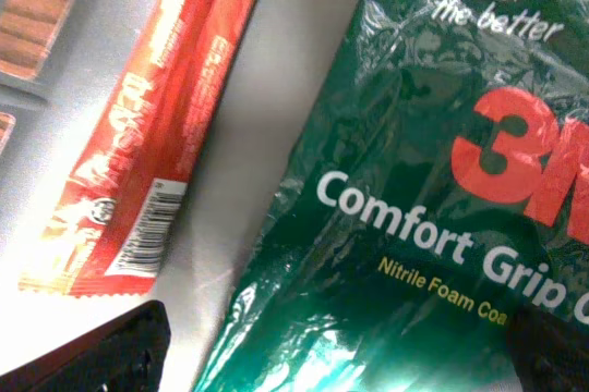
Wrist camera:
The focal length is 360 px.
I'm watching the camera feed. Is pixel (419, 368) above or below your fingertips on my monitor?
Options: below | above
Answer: below
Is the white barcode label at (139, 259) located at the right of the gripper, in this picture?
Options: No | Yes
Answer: No
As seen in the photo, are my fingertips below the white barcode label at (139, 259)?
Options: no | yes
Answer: yes
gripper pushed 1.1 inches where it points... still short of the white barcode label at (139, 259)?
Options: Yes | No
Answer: No
